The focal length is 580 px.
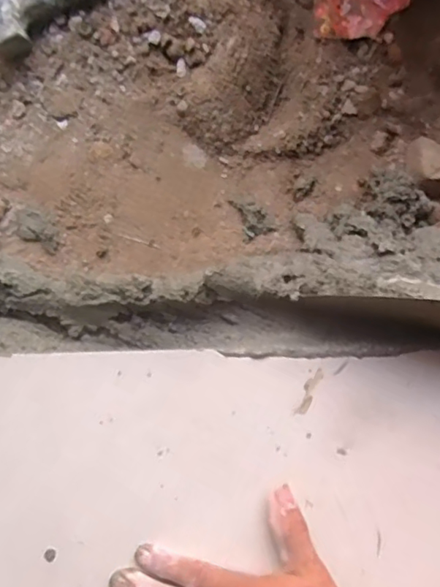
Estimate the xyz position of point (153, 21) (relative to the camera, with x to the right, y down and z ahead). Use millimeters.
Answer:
(-55, -227, 481)

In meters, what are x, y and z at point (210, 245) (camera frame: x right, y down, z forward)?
(-0.007, -0.040, 0.481)

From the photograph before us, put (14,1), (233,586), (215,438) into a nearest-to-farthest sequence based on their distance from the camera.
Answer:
(233,586) → (215,438) → (14,1)

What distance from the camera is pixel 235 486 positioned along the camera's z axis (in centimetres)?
40.4

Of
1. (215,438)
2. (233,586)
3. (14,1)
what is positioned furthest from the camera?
(14,1)

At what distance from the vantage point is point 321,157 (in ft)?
1.599

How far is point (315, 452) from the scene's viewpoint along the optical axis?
15.83 inches

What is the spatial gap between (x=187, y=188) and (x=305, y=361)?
0.593ft

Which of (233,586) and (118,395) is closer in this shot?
(233,586)

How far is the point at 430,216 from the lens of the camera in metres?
0.457

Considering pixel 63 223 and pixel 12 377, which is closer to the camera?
pixel 12 377

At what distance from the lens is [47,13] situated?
0.482 m

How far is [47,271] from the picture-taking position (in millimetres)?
488

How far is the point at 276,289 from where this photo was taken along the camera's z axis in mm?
418

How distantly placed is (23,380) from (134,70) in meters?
0.267

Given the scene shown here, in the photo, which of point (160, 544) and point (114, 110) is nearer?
point (160, 544)

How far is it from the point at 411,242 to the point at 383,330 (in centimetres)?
8.2

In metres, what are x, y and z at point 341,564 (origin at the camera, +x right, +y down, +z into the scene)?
(0.082, 0.183, 0.388)

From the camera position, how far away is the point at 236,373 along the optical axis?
0.420m

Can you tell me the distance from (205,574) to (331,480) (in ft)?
0.334

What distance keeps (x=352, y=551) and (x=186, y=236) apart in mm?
269

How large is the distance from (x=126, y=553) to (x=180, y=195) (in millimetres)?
274

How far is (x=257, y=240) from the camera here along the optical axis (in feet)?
1.558
